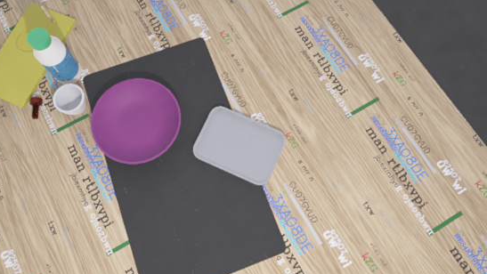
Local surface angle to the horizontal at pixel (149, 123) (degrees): 0
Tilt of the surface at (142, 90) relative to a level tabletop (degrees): 45
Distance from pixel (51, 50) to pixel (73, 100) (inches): 4
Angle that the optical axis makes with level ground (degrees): 74
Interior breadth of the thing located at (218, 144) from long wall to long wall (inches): 3
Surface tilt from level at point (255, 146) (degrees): 0
